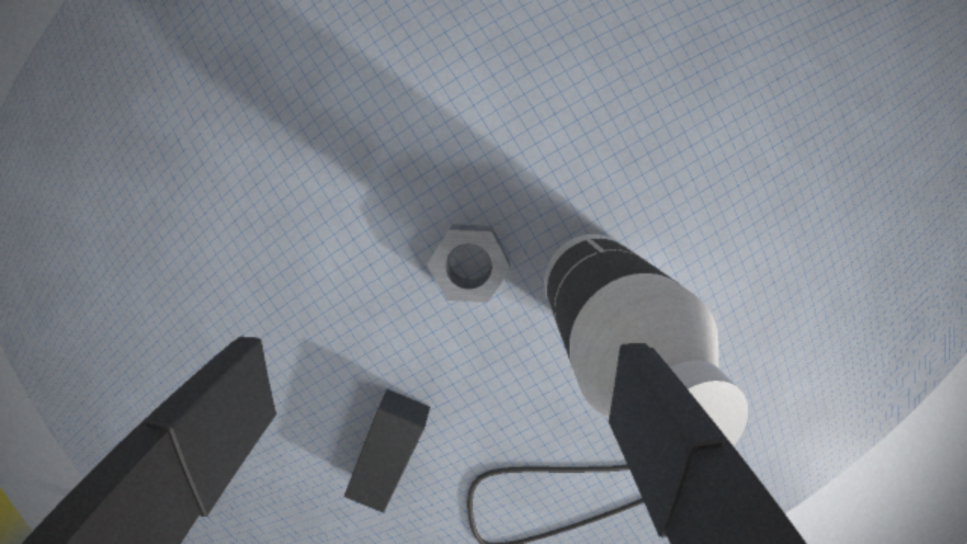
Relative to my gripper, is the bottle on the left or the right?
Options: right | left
right
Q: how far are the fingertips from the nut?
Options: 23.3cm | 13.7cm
13.7cm
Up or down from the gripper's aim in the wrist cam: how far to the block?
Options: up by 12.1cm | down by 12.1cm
down by 12.1cm
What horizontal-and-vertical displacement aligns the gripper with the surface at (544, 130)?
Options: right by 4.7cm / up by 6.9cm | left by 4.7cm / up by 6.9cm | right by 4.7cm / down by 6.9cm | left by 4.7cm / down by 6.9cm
right by 4.7cm / up by 6.9cm
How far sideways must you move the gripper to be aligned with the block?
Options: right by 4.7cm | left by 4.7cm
left by 4.7cm
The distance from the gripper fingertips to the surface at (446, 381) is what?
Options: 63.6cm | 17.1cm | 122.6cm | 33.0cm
17.1cm
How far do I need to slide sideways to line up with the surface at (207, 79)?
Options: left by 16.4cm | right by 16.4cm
left by 16.4cm
